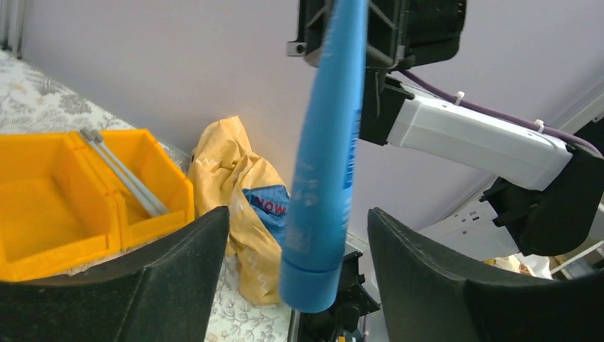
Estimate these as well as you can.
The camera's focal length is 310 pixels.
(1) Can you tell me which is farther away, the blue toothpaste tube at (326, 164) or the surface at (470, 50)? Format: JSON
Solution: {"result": "surface at (470, 50)"}
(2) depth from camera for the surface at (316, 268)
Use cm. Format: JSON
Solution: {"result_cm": 12.8}
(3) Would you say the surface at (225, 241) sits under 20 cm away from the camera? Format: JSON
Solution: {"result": true}
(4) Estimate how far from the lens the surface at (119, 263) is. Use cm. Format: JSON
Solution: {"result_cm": 8.0}
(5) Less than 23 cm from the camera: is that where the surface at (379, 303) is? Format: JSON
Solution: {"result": false}
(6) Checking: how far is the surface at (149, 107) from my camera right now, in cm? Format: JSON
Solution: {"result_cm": 68.1}
